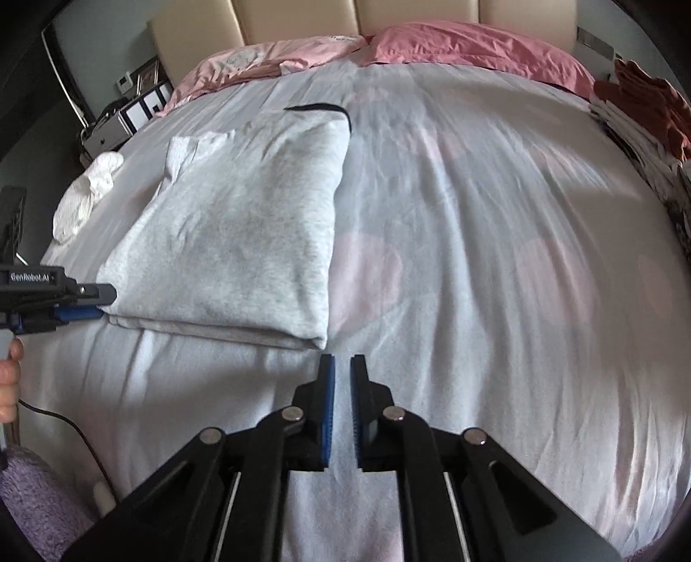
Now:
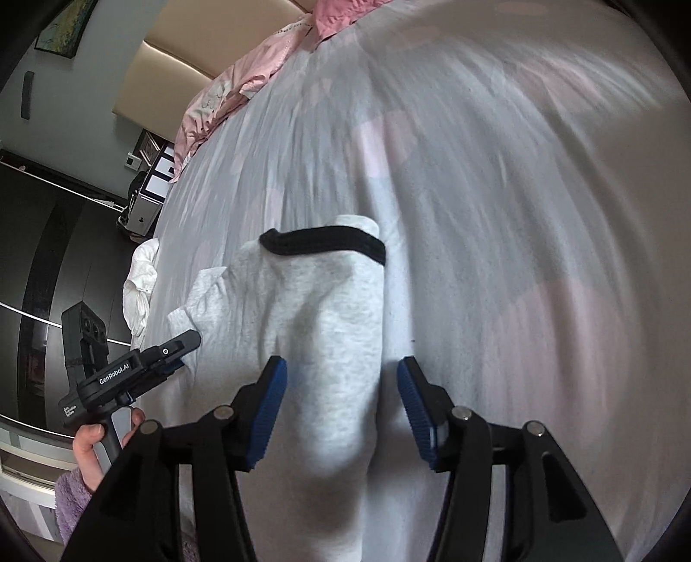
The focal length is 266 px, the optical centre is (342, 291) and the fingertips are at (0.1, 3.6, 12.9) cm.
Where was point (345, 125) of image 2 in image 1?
[405, 123]
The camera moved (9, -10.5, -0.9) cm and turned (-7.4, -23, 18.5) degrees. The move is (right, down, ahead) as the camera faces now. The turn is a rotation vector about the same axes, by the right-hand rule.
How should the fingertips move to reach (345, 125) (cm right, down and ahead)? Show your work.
In image 1: (405, 123)
Lens distortion: too large to triangulate
Depth by eye ≈ 20.6 cm
Right of the camera ≈ 0.3 cm
Down from the camera ≈ -15.0 cm
From the fingertips = (right, down, depth) - fingertips = (0.3, -15.0, 20.6) - (0.1, 3.6, 12.9) = (0.2, -18.6, 7.7) cm
Between the fingers? no
